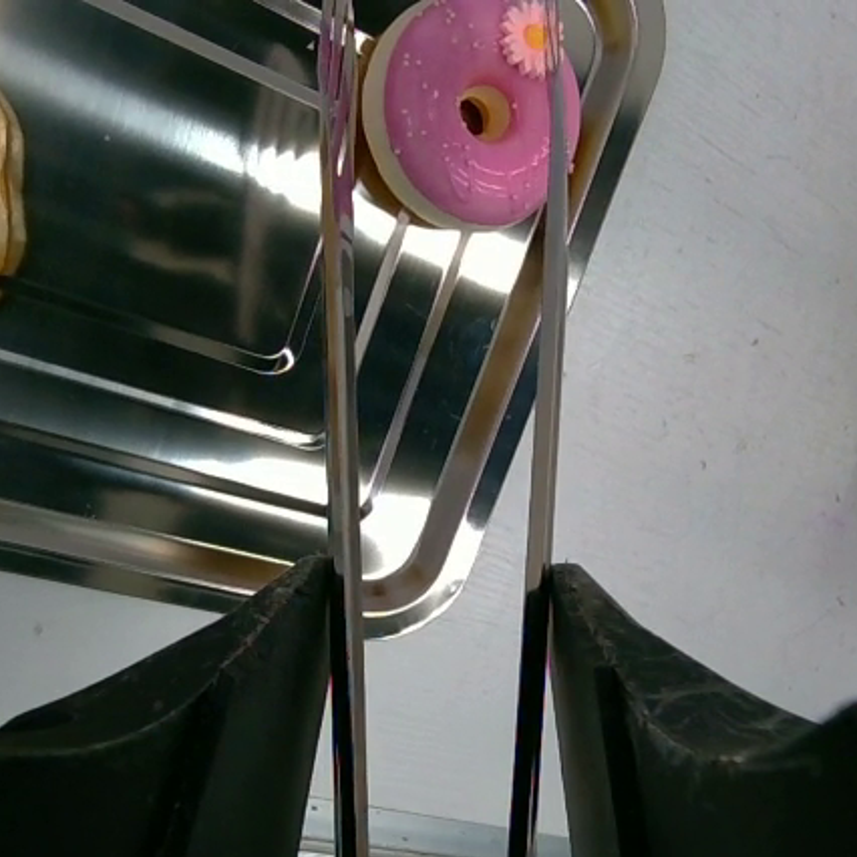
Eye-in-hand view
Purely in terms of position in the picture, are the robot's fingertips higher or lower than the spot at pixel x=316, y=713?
higher
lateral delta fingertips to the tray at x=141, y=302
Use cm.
left by 9.9
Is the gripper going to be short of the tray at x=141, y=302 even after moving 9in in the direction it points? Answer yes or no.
no
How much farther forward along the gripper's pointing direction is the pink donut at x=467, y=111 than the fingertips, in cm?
16.1
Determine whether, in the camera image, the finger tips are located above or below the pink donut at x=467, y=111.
below
